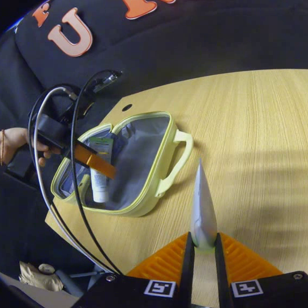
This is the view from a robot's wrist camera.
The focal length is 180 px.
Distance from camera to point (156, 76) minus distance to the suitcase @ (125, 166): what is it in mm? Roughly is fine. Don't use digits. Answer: Two hundred twenty-three millimetres.
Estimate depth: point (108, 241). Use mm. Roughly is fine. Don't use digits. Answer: Three hundred fifty millimetres.
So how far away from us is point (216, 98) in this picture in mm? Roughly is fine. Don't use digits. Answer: Four hundred eighty-four millimetres.
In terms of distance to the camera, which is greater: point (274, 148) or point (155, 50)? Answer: Point (155, 50).
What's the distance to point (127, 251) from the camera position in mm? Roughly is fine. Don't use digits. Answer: Three hundred twelve millimetres.
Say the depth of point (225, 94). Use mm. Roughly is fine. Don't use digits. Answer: Four hundred seventy-six millimetres.
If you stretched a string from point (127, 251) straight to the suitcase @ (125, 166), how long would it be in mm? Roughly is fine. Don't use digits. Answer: Two hundred forty-one millimetres.
